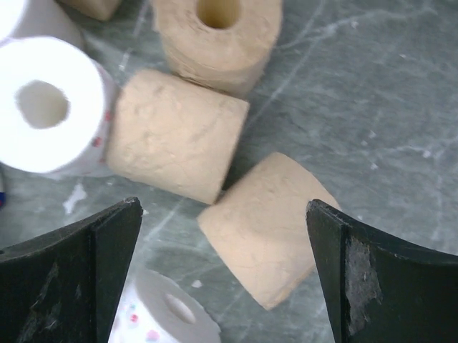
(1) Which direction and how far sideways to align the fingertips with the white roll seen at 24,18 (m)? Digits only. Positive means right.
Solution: -0.179
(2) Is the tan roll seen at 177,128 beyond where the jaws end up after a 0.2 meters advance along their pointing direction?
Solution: No
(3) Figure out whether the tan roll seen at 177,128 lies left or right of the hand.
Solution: left
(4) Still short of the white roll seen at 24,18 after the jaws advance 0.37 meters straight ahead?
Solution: No
